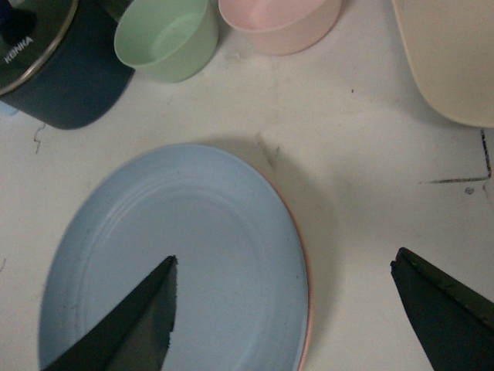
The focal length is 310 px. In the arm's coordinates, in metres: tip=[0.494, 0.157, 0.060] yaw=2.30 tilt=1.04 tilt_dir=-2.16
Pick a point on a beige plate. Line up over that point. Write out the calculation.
Beige plate: at (446, 34)
Spot straight below the gripper: (329, 302)
Gap right in the picture ≈ 0.109 m
Gap up in the picture ≈ 0.184 m
Picture right, in the arm's axes = (cos(yaw), sin(yaw)) = (cos(2.30), sin(2.30)) = (-0.666, 0.746)
Picture up, in the arm's axes = (-sin(yaw), cos(yaw)) = (-0.746, -0.666)
Move = gap right * picture right + gap up * picture up = 0.109 * (-0.666, 0.746) + 0.184 * (-0.746, -0.666) = (-0.210, -0.041) m
Target = tip + move = (0.494, 0.157) + (-0.210, -0.041) = (0.284, 0.116) m
Length of the move = sqrt((-0.210)^2 + (-0.041)^2) = 0.214 m
Lined up before the move (within 0.02 m)? 0.214 >= 0.02, so no
